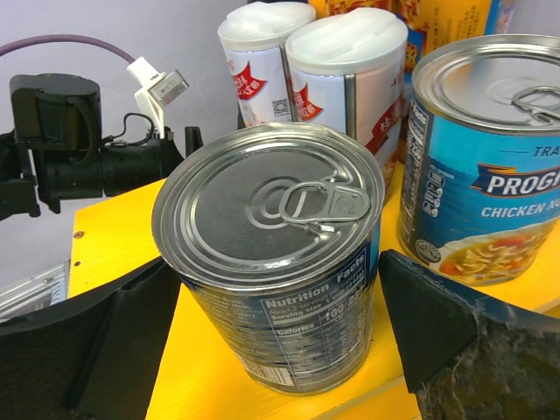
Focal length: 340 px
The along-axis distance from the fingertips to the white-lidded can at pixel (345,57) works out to 8.9 centimeters.
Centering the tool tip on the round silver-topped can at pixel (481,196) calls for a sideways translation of 9.0 centimeters to the right.
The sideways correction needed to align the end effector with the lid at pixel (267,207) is 0.5 centimeters to the left.
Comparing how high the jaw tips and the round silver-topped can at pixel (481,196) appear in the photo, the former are lower.
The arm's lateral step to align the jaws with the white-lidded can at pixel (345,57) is 3.2 centimeters to the right.
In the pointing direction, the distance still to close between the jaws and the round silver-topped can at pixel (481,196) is 2.2 centimeters.
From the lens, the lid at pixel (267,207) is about 11.5 centimeters away.
